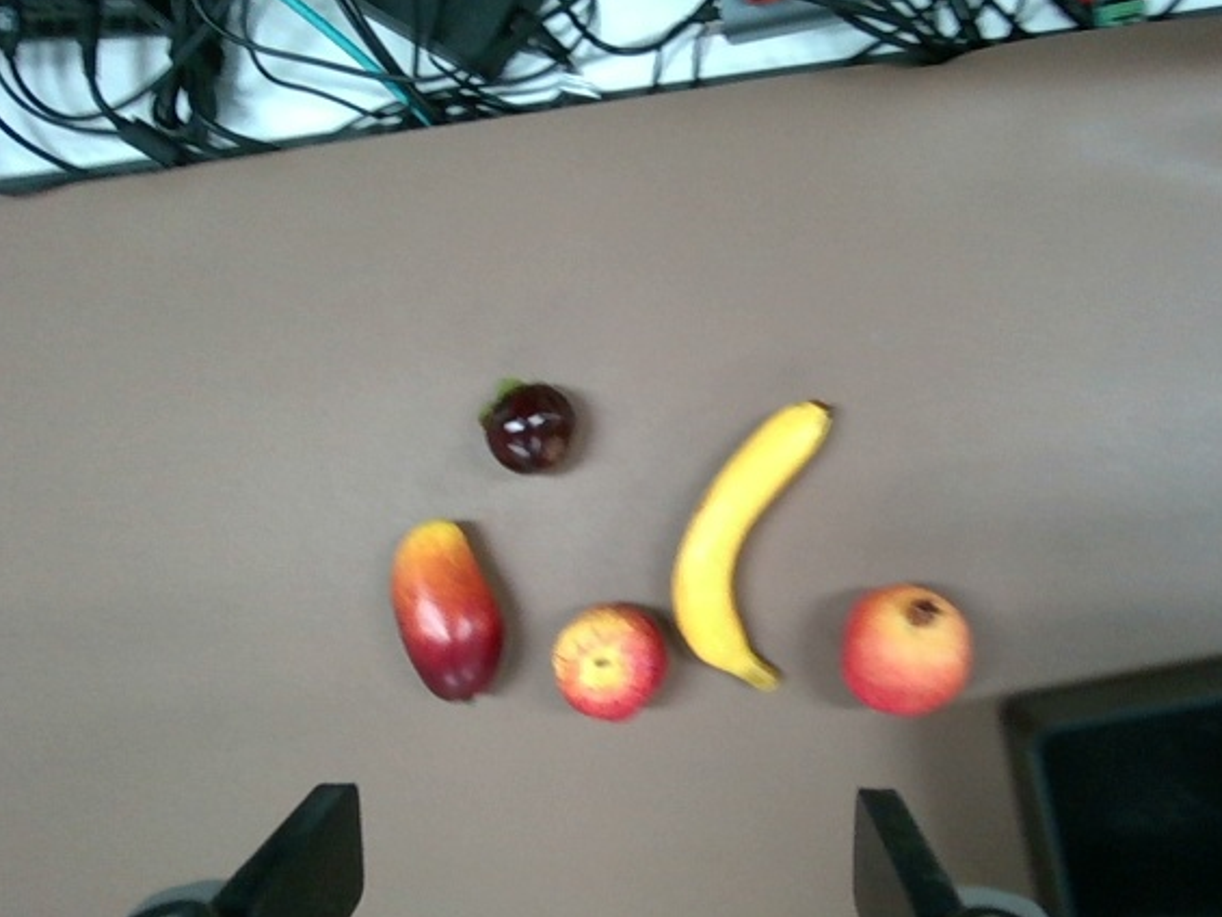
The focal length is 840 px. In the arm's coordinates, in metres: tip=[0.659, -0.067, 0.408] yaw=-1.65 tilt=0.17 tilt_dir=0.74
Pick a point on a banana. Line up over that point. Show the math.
Banana: at (727, 550)
Spot straight below the gripper: (722, 628)
Error right in the image ≈ 0.005 m
Error up in the image ≈ 0.051 m
Image right, in the arm's axes = (cos(yaw), sin(yaw)) = (cos(-1.65), sin(-1.65)) = (-0.079, -0.997)
Image up, in the arm's axes = (-sin(yaw), cos(yaw)) = (0.997, -0.079)
Move = error right · image right + error up · image up = 0.005 · (-0.079, -0.997) + 0.051 · (0.997, -0.079) = (0.050, -0.009) m
Goal = tip + move = (0.659, -0.067) + (0.050, -0.009) = (0.709, -0.076) m
Length of the move = √(0.050² + (-0.009)²) = 0.051 m
Lined up before the move (within 0.02 m)? 0.051 ≥ 0.02, so no
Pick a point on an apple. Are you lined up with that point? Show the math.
Apple: at (611, 662)
Spot straight below the gripper: (722, 628)
Error right in the image ≈ -0.067 m
Error up in the image ≈ -0.017 m
Image right, in the arm's axes = (cos(yaw), sin(yaw)) = (cos(-1.65), sin(-1.65)) = (-0.079, -0.997)
Image up, in the arm's axes = (-sin(yaw), cos(yaw)) = (0.997, -0.079)
Move = error right · image right + error up · image up = -0.067 · (-0.079, -0.997) + (-0.017) · (0.997, -0.079) = (-0.012, 0.068) m
Goal = tip + move = (0.659, -0.067) + (-0.012, 0.068) = (0.647, 0.001) m
Length of the move = √((-0.012)² + 0.068²) = 0.069 m
Lined up (within 0.02 m)? 0.069 ≥ 0.02, so no
